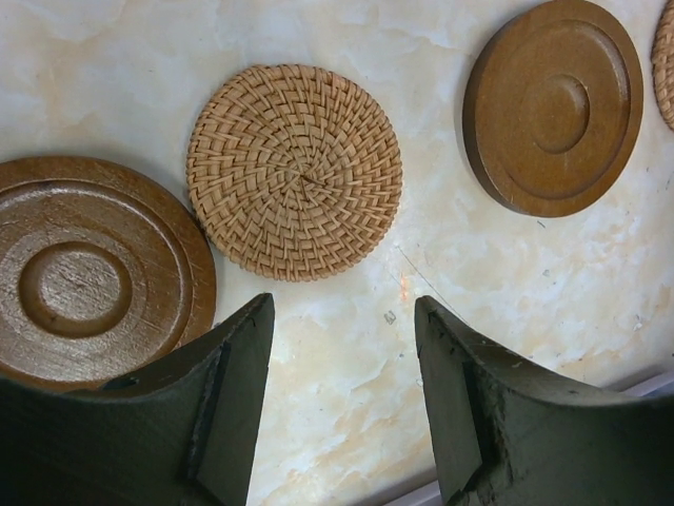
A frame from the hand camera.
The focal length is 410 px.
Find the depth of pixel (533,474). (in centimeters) It's about 6.1 cm away.
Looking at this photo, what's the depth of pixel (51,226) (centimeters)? 15.8 cm from the camera.
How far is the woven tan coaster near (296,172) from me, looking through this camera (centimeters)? 18.4 cm from the camera.
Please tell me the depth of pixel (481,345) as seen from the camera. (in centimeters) The depth is 9.6 cm.
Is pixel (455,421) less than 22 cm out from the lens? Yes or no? Yes.
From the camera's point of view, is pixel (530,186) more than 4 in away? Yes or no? Yes.
